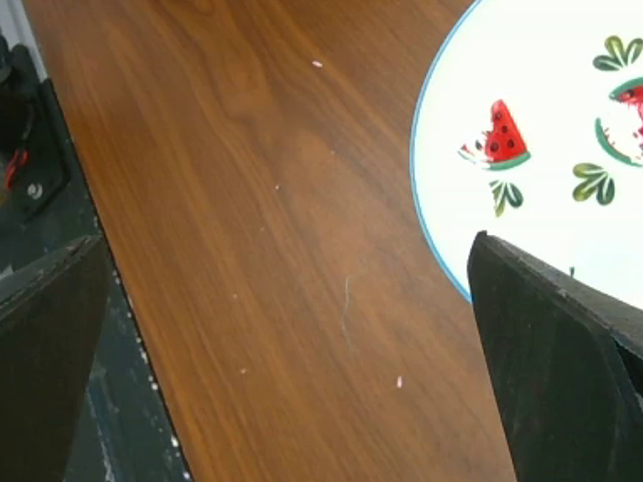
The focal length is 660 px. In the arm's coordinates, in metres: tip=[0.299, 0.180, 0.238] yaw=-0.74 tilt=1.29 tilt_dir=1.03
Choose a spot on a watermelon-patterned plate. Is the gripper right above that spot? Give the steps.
Watermelon-patterned plate: at (611, 121)
Spot straight below the gripper: (554, 334)
Gap right in the image: about 0.048 m
Gap up in the image: about 0.085 m
Image right, in the arm's axes = (cos(yaw), sin(yaw)) = (cos(-0.74), sin(-0.74)) = (0.738, -0.674)
Image up, in the arm's axes = (-sin(yaw), cos(yaw)) = (0.674, 0.738)
Move = gap right * image right + gap up * image up = 0.048 * (0.738, -0.674) + 0.085 * (0.674, 0.738) = (0.093, 0.030) m
Target = tip + move = (0.299, 0.180) + (0.093, 0.030) = (0.392, 0.210) m
Distance to move = sqrt(0.093^2 + 0.030^2) = 0.098 m
Lined up (within 0.02 m)? 0.098 >= 0.02, so no
